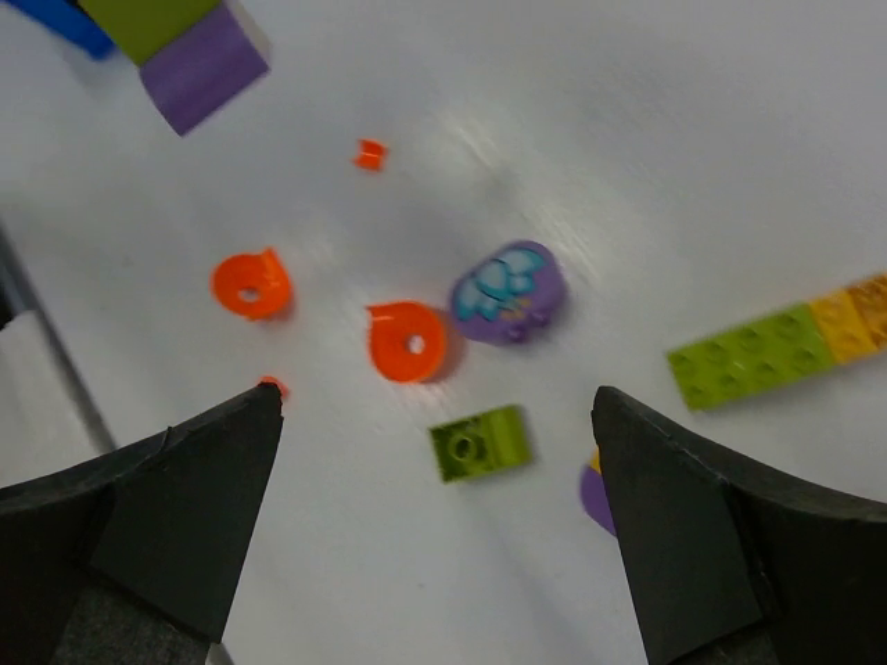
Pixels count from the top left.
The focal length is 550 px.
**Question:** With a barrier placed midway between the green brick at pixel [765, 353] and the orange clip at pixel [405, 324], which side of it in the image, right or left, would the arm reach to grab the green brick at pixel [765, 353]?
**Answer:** Right.

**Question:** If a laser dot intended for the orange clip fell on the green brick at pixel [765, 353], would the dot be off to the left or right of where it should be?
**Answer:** Right.

